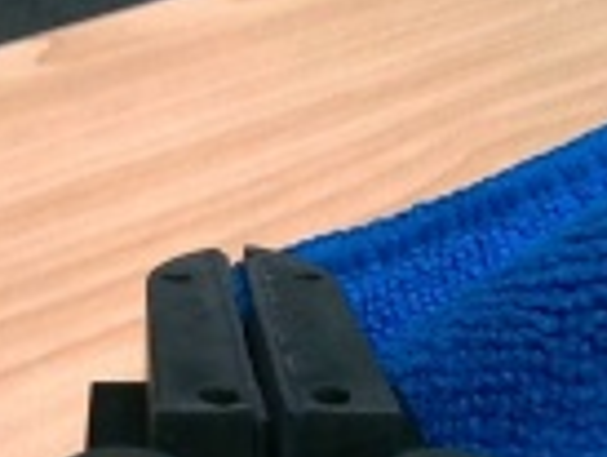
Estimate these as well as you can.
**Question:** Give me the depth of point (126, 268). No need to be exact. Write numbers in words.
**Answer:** twenty-four centimetres

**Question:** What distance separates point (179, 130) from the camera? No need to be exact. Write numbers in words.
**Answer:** twenty-eight centimetres

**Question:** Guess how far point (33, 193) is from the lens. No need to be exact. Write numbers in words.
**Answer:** twenty-six centimetres

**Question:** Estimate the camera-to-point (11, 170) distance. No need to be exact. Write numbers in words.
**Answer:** twenty-six centimetres

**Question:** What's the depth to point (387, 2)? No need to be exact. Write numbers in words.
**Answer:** thirty-five centimetres

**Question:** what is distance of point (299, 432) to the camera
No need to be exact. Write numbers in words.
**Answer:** eight centimetres

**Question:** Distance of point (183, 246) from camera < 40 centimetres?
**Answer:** yes

